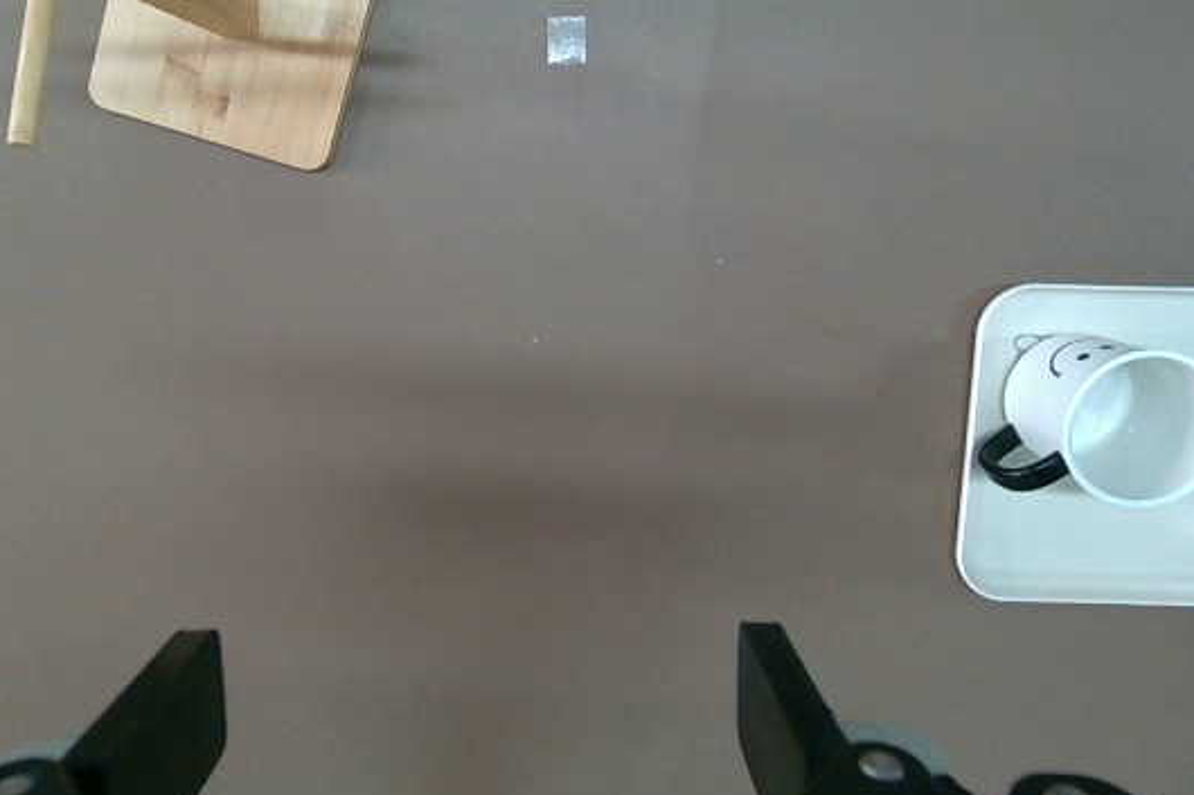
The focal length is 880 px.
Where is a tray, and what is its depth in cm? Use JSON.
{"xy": [1053, 543], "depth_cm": 59.6}
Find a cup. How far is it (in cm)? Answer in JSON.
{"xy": [1116, 417], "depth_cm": 57.4}
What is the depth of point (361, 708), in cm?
62.7
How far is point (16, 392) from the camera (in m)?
0.60
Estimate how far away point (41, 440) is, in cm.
60.3
